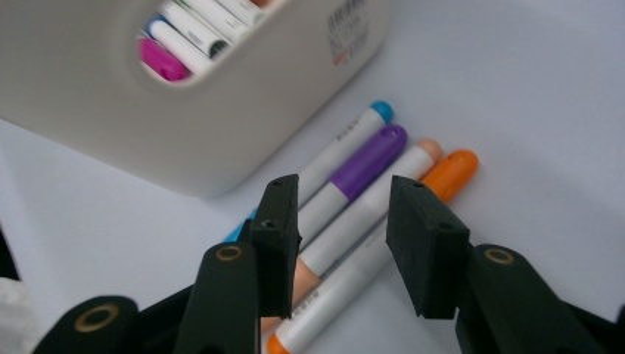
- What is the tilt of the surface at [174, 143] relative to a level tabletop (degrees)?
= 86
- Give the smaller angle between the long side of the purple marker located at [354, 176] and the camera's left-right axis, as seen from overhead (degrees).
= 43
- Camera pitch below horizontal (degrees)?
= 66
